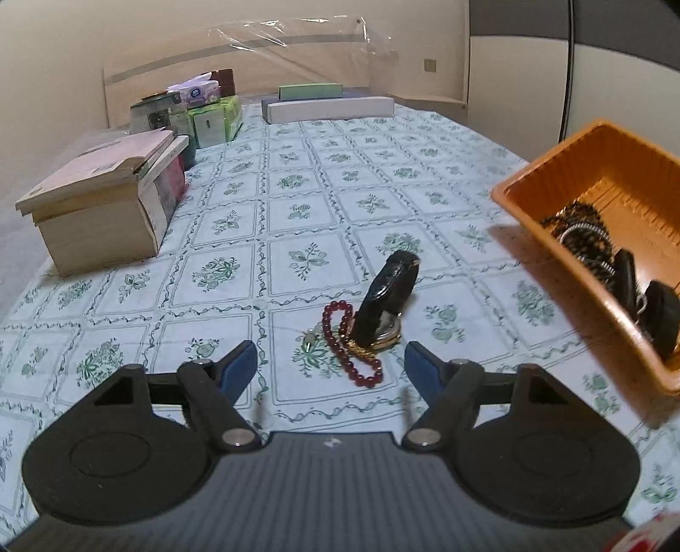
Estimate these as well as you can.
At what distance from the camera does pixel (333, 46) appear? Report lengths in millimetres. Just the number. 1434
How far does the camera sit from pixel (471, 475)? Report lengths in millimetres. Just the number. 45
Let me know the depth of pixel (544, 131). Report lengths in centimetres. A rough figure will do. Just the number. 118
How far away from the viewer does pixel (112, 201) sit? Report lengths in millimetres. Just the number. 255
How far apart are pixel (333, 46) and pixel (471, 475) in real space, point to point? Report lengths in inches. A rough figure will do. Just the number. 74
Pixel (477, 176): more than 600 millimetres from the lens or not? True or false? false
